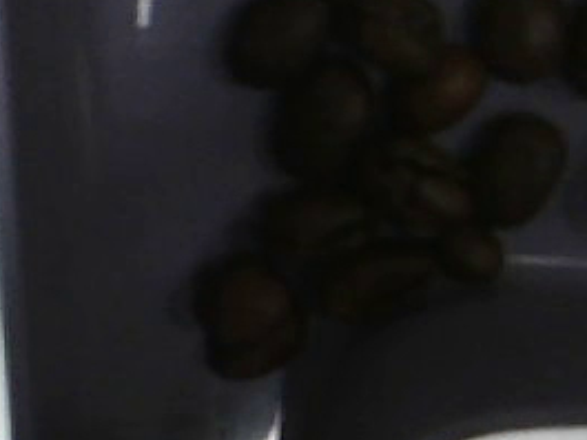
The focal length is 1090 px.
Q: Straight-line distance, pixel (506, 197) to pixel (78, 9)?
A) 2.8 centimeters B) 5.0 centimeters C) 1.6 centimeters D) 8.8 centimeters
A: B
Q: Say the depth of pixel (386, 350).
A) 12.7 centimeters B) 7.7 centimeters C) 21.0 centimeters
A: A
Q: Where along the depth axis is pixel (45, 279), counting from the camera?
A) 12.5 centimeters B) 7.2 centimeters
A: A
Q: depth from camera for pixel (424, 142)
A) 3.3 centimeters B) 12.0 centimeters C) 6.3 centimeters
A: B
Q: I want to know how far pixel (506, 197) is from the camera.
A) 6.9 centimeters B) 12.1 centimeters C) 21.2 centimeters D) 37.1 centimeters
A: B
